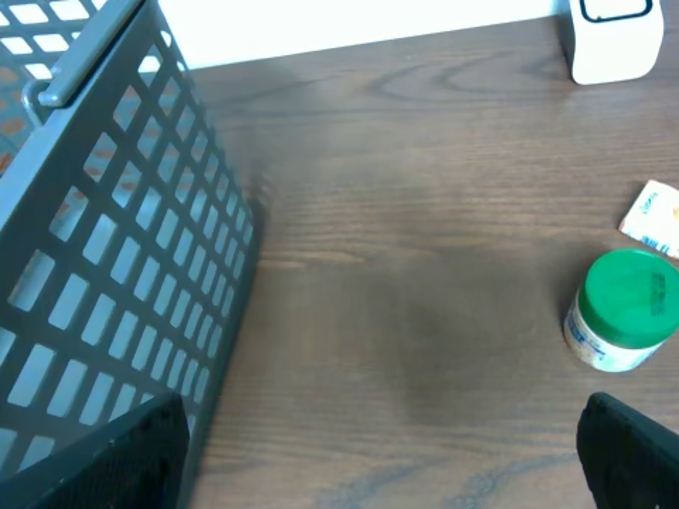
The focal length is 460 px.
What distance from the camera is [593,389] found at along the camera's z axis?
343 millimetres

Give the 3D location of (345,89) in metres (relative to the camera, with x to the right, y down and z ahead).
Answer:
(0.009, -0.210, 0.585)

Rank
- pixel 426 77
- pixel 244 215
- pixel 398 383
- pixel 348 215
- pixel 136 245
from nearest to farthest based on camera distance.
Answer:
pixel 136 245, pixel 398 383, pixel 244 215, pixel 348 215, pixel 426 77

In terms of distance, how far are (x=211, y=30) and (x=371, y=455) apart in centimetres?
57.6

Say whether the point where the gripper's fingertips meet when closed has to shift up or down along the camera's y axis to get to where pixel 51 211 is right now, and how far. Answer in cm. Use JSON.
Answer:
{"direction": "up", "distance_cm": 5.3}

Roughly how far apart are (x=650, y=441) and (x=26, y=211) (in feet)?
0.719

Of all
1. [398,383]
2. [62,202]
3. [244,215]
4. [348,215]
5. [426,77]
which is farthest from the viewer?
[426,77]

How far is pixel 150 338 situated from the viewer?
0.979 ft

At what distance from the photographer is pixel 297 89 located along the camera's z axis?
607 millimetres

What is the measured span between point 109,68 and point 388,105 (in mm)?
377

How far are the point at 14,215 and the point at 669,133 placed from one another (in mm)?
538

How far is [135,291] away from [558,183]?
387 mm

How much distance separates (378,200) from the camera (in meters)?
0.485

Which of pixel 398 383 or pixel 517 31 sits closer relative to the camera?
pixel 398 383

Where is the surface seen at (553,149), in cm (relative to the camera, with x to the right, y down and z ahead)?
(22.5, -11.1, 46.4)

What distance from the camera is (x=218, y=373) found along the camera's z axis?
402 mm

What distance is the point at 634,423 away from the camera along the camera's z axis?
0.240 ft

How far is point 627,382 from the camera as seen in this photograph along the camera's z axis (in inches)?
13.33

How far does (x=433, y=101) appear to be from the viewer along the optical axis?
54.0cm

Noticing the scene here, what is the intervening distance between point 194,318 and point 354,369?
5.51 inches

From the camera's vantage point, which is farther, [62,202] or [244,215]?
[244,215]

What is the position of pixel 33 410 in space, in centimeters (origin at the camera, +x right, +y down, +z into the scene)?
(-13.6, 7.0, 21.6)

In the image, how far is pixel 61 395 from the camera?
0.762 feet

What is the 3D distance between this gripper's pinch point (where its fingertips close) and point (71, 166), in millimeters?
193

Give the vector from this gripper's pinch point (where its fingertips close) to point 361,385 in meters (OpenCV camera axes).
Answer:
(0.012, 0.078, 0.296)

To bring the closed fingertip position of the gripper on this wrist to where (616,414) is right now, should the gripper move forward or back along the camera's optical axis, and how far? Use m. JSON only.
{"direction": "back", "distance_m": 0.017}

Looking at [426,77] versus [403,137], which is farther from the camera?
[426,77]
